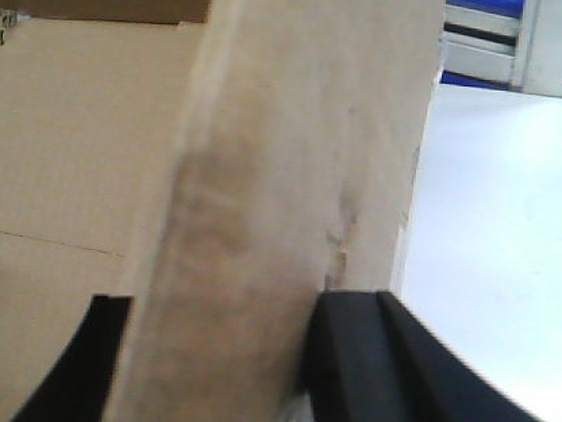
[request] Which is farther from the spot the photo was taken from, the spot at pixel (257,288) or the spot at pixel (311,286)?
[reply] the spot at pixel (311,286)
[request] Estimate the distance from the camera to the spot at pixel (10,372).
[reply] 36.0 cm
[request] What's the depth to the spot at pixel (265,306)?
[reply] 8.8 cm
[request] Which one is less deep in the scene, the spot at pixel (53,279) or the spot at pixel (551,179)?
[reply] the spot at pixel (53,279)
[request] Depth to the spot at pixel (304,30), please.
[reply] 9.2 cm
